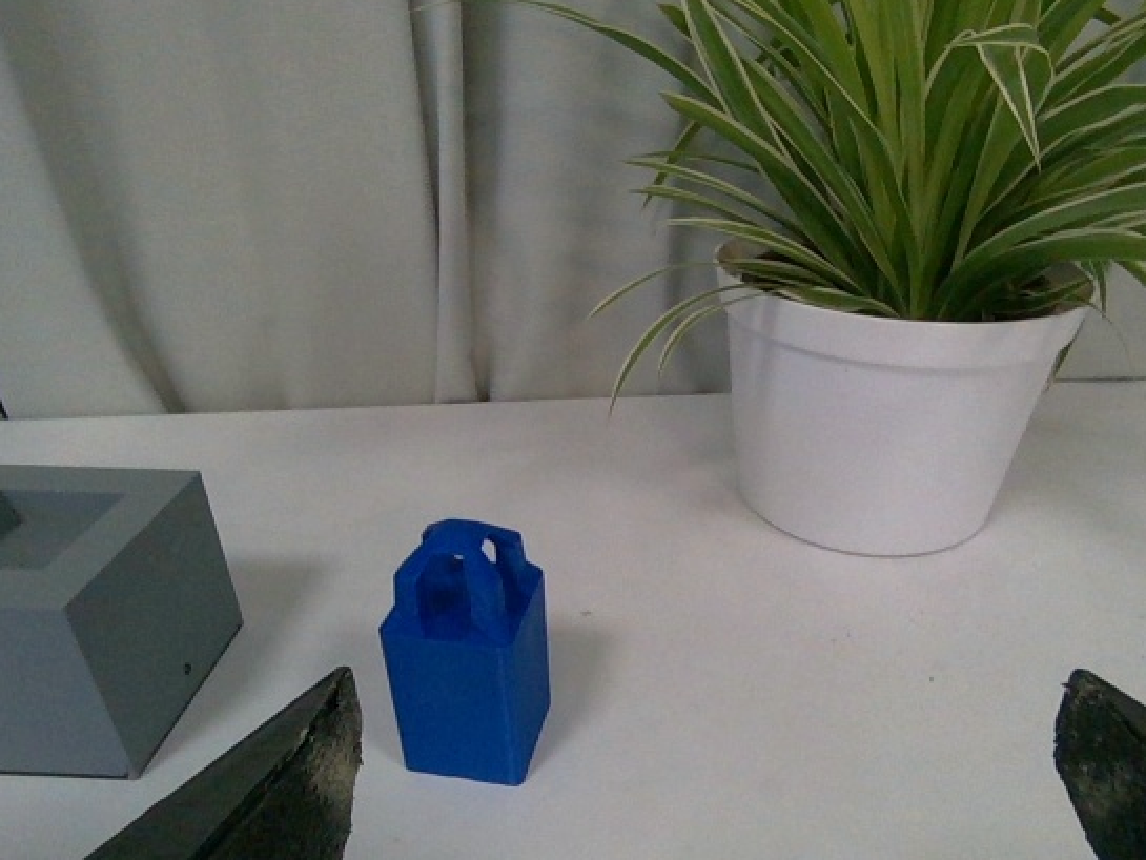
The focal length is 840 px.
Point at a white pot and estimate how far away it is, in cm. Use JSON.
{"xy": [877, 425], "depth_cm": 39.5}
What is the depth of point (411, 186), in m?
0.506
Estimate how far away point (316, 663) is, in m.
0.368
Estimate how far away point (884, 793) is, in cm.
30.8
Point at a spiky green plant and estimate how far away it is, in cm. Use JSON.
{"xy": [919, 152], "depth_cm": 35.8}
